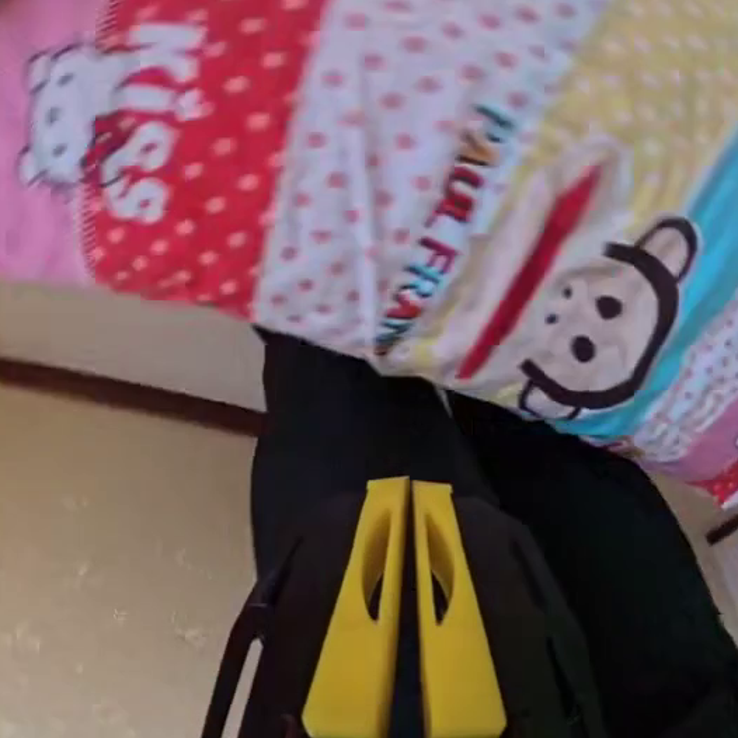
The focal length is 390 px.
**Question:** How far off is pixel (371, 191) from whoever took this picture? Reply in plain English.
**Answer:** Its depth is about 22.8 cm.

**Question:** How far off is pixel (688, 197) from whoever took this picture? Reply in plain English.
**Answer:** Its depth is about 22.4 cm.

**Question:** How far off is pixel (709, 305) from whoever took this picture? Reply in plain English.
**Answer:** Its depth is about 27.5 cm.

